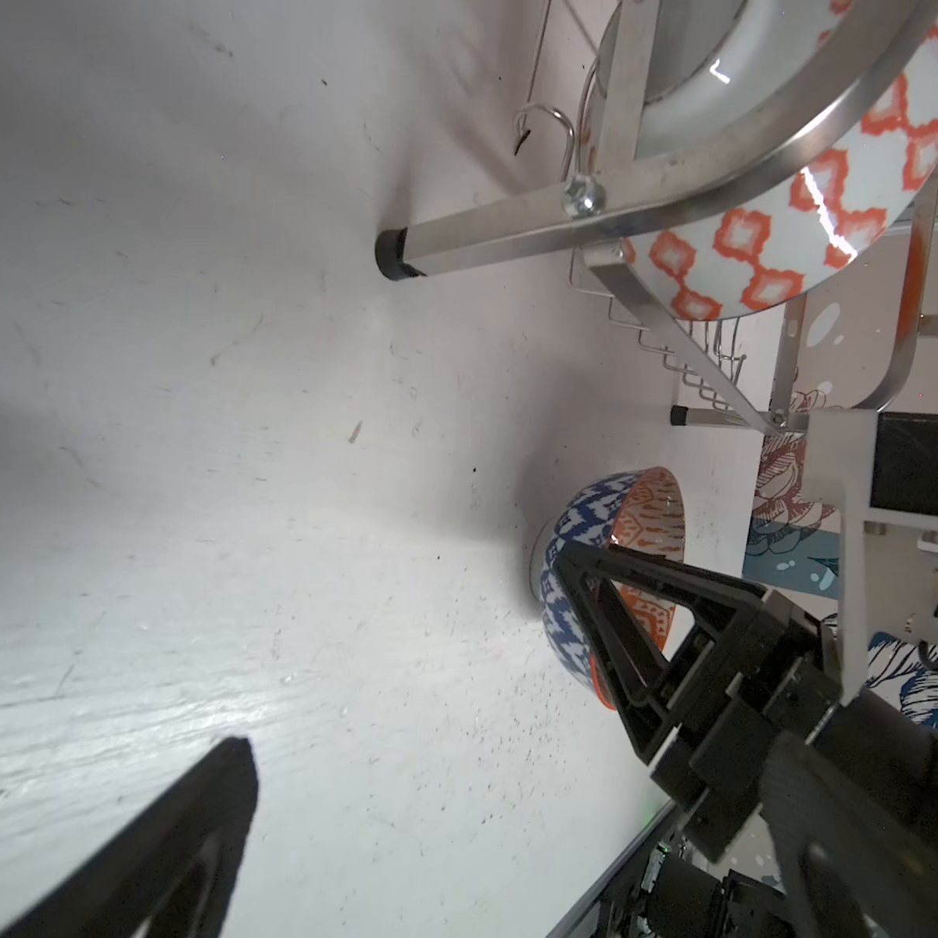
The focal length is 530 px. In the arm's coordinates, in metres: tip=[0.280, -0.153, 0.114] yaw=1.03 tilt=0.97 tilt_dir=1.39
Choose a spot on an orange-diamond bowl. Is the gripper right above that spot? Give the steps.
Orange-diamond bowl: at (815, 205)
Spot straight below the gripper: (216, 609)
Offset right in the image ≈ 0.099 m
Offset up in the image ≈ 0.105 m
Image right, in the arm's axes = (cos(yaw), sin(yaw)) = (cos(1.03), sin(1.03)) = (0.515, 0.857)
Image up, in the arm's axes = (-sin(yaw), cos(yaw)) = (-0.857, 0.515)
Move = offset right × image right + offset up × image up = 0.099 × (0.515, 0.857) + 0.105 × (-0.857, 0.515) = (-0.039, 0.139) m
Target = tip + move = (0.280, -0.153) + (-0.039, 0.139) = (0.241, -0.014) m
Length of the move = √((-0.039)² + 0.139²) = 0.144 m
Lined up (within 0.02 m)? 0.144 ≥ 0.02, so no
